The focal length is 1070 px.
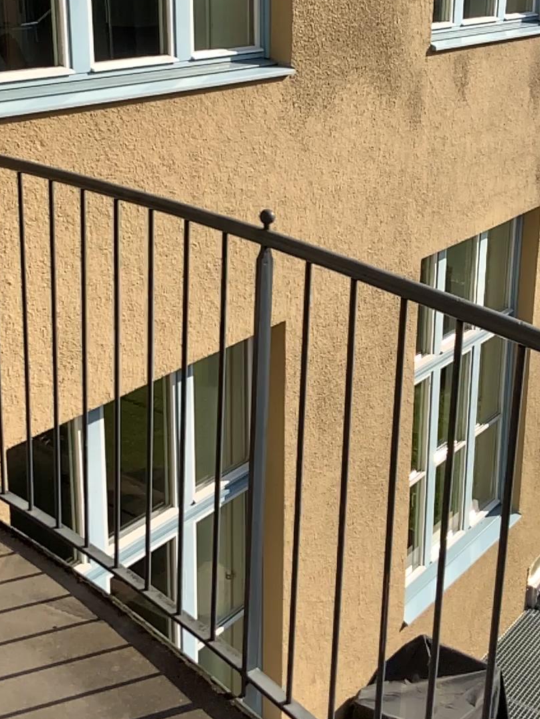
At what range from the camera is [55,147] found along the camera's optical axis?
160 inches

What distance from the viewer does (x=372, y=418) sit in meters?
1.89

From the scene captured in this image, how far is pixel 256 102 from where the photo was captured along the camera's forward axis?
476cm

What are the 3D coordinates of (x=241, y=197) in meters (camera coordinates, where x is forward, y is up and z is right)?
(4.79, 0.73, -0.13)

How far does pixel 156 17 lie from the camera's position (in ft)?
14.5

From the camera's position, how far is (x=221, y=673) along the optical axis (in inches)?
93.0

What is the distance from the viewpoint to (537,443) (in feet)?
5.05

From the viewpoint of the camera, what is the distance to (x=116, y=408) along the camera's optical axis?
7.91 ft

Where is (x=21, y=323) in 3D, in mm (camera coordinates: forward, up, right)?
(4032, 138, -940)

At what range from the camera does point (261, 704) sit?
89.3 inches

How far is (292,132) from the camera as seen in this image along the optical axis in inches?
190
